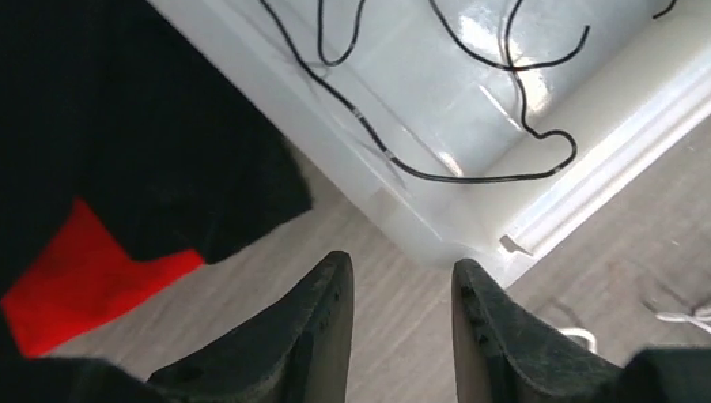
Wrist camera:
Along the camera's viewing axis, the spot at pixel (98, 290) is 21.8 centimetres out.
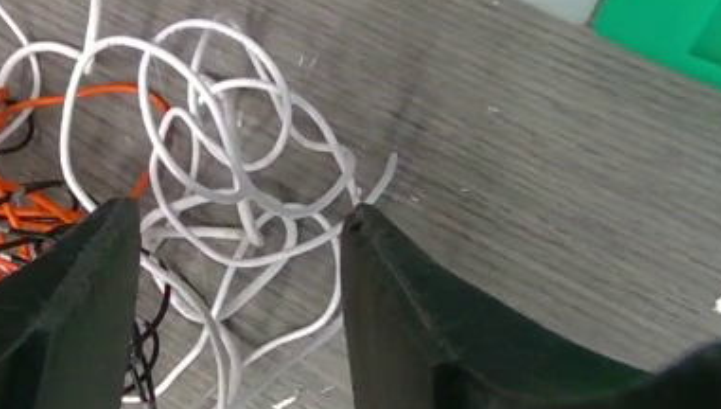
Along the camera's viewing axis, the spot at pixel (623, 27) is 14.4 centimetres out.
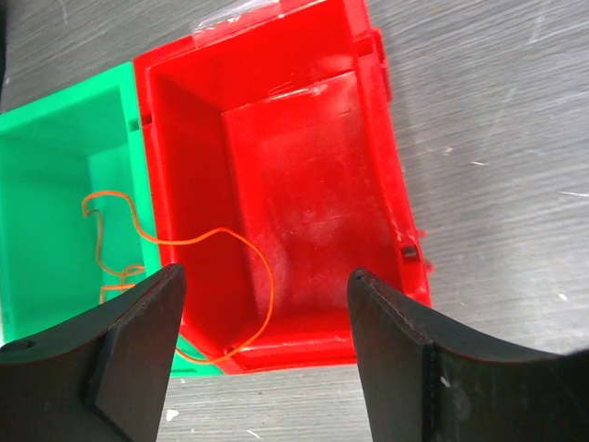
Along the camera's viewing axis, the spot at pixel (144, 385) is 10.1 centimetres out.
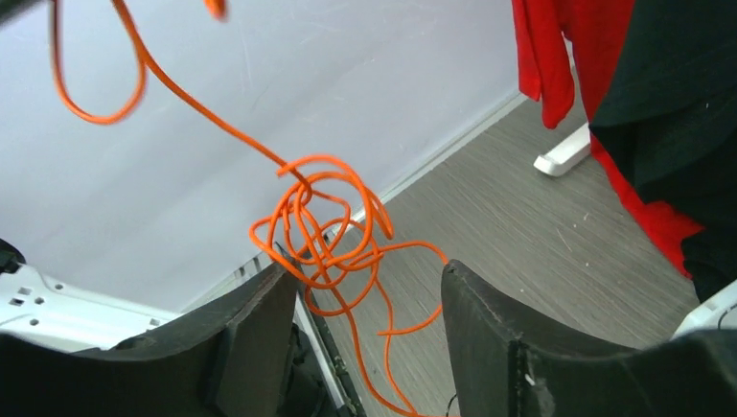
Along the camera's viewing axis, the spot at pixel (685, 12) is 18.9 centimetres out.
